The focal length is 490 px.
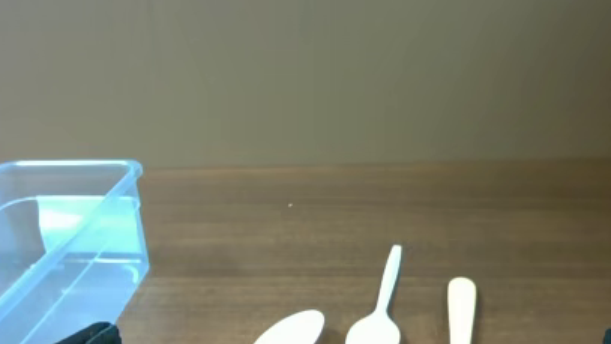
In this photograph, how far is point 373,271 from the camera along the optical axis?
16.66 inches

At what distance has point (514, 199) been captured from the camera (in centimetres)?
51.8

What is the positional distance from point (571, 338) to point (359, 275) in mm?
171

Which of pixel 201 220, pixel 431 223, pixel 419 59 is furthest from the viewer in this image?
pixel 419 59

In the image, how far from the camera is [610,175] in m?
0.554

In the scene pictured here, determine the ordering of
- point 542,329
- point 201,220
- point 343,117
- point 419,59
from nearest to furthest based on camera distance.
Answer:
point 542,329, point 201,220, point 419,59, point 343,117

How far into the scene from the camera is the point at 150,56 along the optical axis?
58.9 centimetres

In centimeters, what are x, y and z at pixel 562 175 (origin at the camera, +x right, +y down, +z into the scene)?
(31.4, 0.4, 56.3)

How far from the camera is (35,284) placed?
11.58 inches

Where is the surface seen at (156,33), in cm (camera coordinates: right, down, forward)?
(-16.7, -15.8, 57.6)

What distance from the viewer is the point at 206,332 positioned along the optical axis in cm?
37.2

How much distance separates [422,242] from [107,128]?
41.8 centimetres

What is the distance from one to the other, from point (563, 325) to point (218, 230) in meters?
0.326

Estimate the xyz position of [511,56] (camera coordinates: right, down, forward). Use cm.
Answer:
(24.4, -13.7, 55.2)

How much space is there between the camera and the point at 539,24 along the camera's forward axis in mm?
533

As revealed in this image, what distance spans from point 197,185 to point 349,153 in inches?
7.50

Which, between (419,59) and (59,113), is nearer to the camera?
(419,59)

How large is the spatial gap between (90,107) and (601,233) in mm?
593

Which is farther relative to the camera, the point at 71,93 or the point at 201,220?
the point at 71,93

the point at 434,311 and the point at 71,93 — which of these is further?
the point at 71,93

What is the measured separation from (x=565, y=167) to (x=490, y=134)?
0.102 m

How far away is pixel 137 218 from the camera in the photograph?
1.369 ft

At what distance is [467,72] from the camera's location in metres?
0.565
